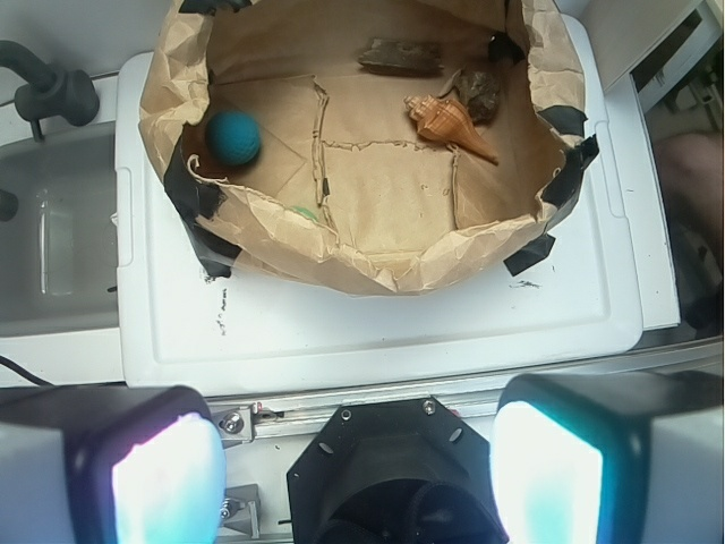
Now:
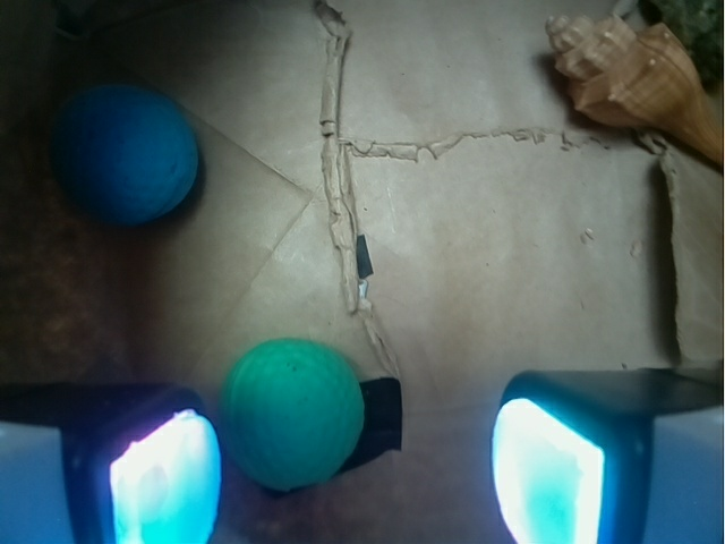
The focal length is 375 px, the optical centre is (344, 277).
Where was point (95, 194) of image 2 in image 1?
[225, 143]
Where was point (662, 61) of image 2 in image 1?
[443, 112]
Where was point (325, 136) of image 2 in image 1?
[314, 137]
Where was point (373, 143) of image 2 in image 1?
[334, 142]
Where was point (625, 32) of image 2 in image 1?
[432, 101]
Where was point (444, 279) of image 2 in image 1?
[360, 199]
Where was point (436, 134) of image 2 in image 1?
[361, 140]
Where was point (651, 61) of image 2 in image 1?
[438, 112]
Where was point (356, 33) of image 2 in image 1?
[330, 98]
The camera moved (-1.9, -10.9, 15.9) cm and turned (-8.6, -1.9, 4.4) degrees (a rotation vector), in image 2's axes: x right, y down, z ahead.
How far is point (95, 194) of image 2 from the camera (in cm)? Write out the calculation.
Match in image 1: (225, 143)
Lens distortion: too large to triangulate
Estimated depth ~ 10.0 cm
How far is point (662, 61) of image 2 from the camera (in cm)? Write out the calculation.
Match in image 1: (443, 112)
Lens distortion: too large to triangulate
Estimated depth ~ 9.6 cm
